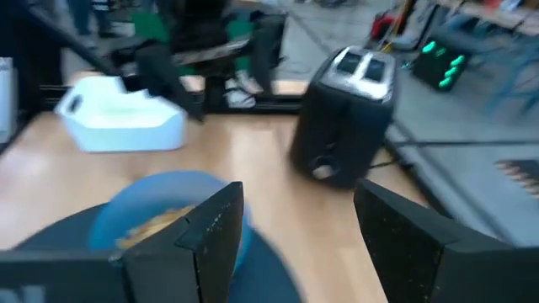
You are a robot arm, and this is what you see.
[request] What's the distance to the toaster from the camera position?
[reply] roughly 39.6 centimetres
[request] In this wrist-cam shot, is the toaster on the left or the right side of the fingers?
[reply] right
